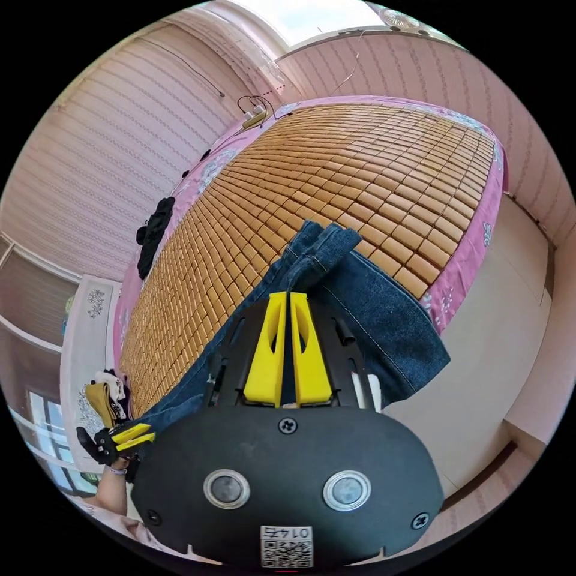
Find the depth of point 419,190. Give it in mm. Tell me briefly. The distance between the lens and point 419,190 is 181 millimetres.
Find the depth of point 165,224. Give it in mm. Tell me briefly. The distance between the lens and point 165,224 is 806 millimetres.
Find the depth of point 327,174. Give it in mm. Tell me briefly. The distance between the lens and point 327,174 is 278 millimetres.
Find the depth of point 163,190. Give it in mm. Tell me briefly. The distance between the lens and point 163,190 is 1164 millimetres.
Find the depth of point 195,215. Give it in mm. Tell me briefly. The distance between the lens and point 195,215 is 569 millimetres.
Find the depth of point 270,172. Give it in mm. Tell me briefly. The distance between the lens and point 270,172 is 387 millimetres.
